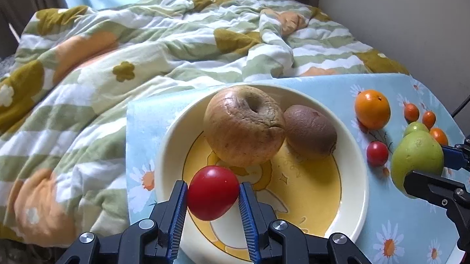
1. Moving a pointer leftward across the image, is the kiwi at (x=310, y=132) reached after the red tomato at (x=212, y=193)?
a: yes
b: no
b
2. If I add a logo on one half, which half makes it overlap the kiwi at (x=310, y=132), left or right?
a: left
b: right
b
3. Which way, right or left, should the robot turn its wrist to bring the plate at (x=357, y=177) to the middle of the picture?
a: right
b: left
a
